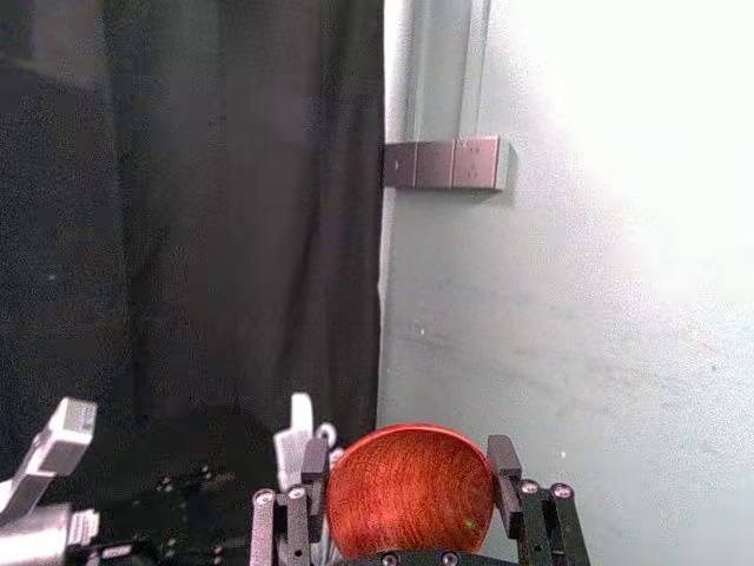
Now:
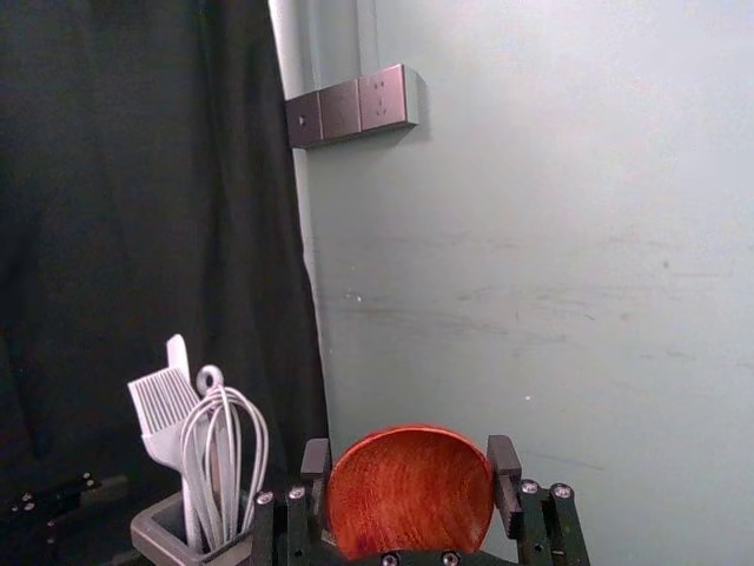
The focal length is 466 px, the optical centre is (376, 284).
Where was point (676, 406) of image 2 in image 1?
[702, 496]
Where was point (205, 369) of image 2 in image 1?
[323, 427]
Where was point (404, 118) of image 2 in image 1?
[492, 185]
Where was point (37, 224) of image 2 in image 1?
[168, 233]
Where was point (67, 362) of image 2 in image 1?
[173, 349]
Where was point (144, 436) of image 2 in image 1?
[281, 473]
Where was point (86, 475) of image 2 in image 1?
[205, 469]
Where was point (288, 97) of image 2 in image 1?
[388, 141]
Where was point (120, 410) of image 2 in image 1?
[206, 395]
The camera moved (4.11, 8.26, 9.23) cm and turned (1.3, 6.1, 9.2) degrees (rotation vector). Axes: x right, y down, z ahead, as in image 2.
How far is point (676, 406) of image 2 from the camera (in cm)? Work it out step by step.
In image 1: (702, 496)
Lens distortion: small
Corrected for the turn = (702, 496) rotated by (-1.3, -6.1, -9.2) degrees = (663, 446)
Disparity in y = 446 - 406 = 40 px
Pixels from centre = 446 - 284 = 162 px
Depth = (focal length * move down - pixels from centre * move ahead) / disparity = (466 * 8.26 - 162 * 9.23) / 40 = (3849.16 - 1495.26) / 40 = 2353.9 / 40 = 58.8 cm
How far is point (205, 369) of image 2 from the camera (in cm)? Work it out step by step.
In image 1: (323, 427)
Lens distortion: small
Corrected for the turn = (323, 427) rotated by (-1.3, -6.1, -9.2) degrees = (297, 452)
Disparity in x = 297 - 205 = 92 px
Pixels from centre = 297 - 376 = -79 px
Depth = (focal length * move right - pixels from centre * move ahead) / disparity = (466 * 4.11 - (-79) * 9.23) / 92 = (1915.26 - (-729.17)) / 92 = 2644.43 / 92 = 28.7 cm
